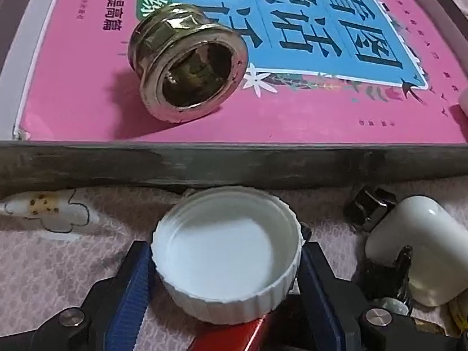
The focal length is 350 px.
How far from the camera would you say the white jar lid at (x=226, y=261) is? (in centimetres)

The camera is separated from the white jar lid at (x=226, y=261) by 11.5 cm.

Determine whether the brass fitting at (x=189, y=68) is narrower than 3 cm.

No.

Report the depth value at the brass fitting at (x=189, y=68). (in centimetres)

The depth of the brass fitting at (x=189, y=68) is 13.2 cm.

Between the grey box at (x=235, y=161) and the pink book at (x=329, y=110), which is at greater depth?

Between the grey box at (x=235, y=161) and the pink book at (x=329, y=110), the one lying at greater depth is the pink book.

